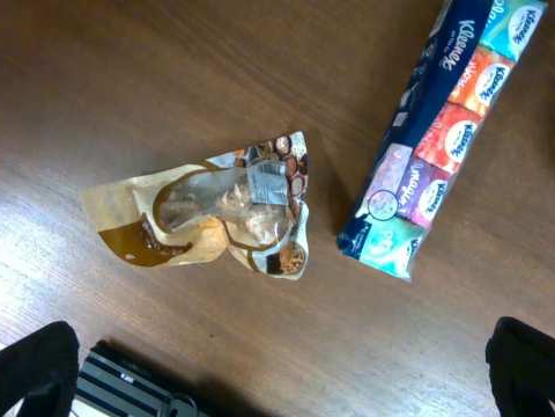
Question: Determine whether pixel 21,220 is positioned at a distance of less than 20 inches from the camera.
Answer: yep

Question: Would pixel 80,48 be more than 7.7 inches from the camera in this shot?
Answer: yep

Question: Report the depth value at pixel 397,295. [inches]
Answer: 15.6 inches

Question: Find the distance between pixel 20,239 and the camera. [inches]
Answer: 16.5 inches

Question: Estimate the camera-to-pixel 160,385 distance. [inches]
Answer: 16.0 inches

